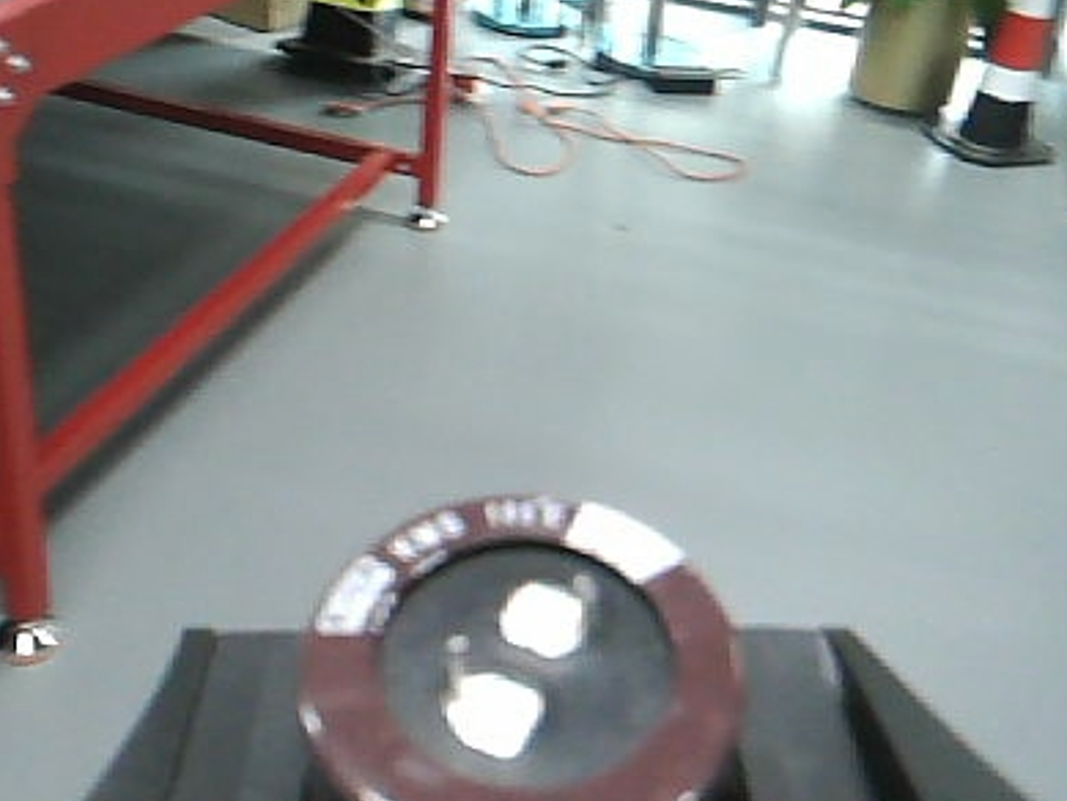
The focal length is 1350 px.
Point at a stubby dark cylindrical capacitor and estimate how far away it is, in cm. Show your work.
Location: (525, 676)
Endpoints: (316, 779), (725, 779)
Apparent span = 725 - 316 = 409 px
Physical span ≈ 2.8 cm
Depth = focal length * physical span / apparent span = 1350 * 2.8 / 409 = 9.2 cm
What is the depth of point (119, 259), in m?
2.506
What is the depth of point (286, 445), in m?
2.083
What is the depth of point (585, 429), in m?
2.237
